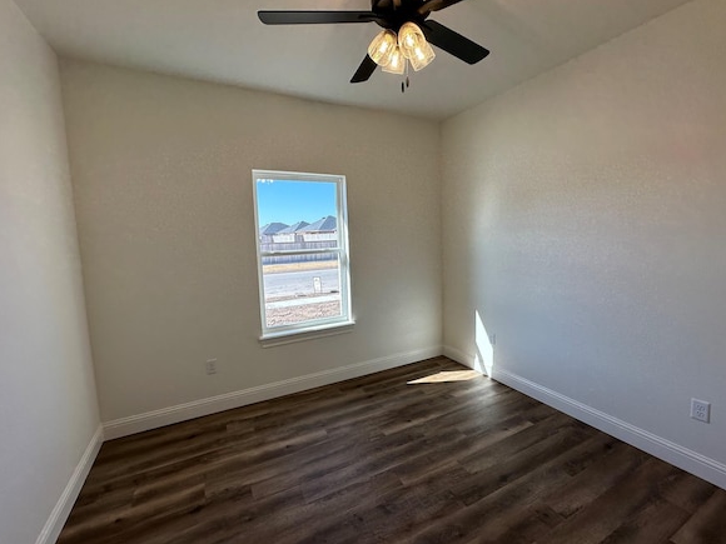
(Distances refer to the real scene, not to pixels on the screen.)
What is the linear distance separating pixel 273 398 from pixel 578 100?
3269mm

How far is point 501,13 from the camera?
5.91ft

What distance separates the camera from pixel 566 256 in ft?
8.10

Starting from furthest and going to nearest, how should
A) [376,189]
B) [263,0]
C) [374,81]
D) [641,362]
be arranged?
1. [376,189]
2. [374,81]
3. [641,362]
4. [263,0]

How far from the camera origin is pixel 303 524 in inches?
66.2

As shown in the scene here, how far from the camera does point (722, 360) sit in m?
1.78

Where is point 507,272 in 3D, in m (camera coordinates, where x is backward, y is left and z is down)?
(-2.95, -1.27, 0.00)

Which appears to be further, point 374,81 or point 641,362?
point 374,81

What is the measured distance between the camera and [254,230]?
275cm

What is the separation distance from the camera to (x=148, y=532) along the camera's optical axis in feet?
5.48

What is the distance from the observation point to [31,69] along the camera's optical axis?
1.76 metres

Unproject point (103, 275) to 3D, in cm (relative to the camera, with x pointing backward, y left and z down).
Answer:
(-232, 177, 2)

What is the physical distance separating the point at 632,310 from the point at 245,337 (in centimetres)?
277

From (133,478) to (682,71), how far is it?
3872 millimetres

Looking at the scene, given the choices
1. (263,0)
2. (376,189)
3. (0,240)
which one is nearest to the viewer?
(0,240)

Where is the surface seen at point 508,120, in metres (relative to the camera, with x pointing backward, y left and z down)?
(-2.78, -1.22, -1.27)

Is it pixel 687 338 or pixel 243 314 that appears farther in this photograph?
pixel 243 314

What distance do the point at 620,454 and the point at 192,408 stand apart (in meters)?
2.97

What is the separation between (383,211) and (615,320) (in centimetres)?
202

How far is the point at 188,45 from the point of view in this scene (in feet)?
6.64

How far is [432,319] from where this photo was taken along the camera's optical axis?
3.70 metres

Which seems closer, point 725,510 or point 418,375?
point 725,510

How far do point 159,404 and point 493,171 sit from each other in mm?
3302
